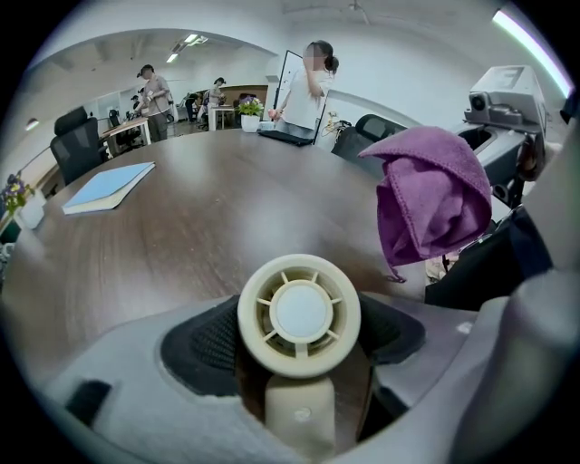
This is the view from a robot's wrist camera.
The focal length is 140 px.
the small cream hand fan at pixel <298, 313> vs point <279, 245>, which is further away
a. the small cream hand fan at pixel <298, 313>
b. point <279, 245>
b. point <279, 245>
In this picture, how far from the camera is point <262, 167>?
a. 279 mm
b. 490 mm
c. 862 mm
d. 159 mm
a. 279 mm
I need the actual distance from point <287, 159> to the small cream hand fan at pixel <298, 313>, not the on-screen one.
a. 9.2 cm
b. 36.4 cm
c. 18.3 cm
b. 36.4 cm
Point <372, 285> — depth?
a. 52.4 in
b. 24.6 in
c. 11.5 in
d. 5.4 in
d. 5.4 in
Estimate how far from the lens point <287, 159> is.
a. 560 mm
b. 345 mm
b. 345 mm
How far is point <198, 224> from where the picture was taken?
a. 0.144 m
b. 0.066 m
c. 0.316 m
a. 0.144 m
